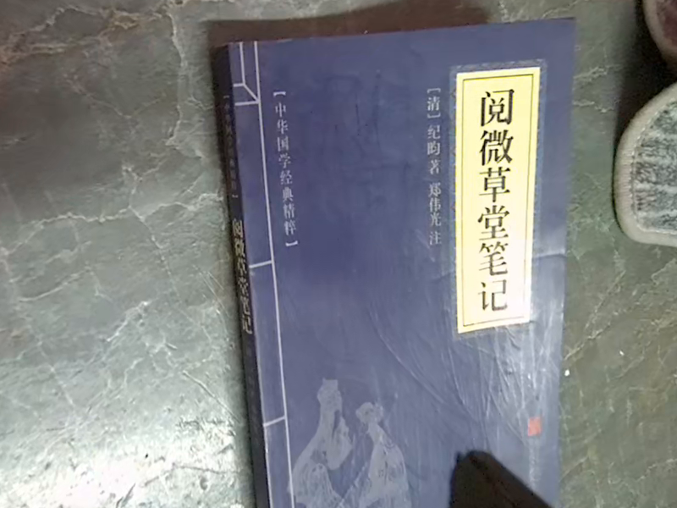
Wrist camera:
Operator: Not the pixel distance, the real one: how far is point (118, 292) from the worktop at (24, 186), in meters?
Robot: ~0.043 m.
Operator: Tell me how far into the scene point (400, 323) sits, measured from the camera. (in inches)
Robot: ~9.2 in.
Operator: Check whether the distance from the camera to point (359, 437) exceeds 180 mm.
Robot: Yes.
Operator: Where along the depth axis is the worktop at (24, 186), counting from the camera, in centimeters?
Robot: ~14.9 cm.
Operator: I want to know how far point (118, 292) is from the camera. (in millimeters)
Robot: ~172 mm.
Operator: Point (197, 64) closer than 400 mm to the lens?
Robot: Yes.
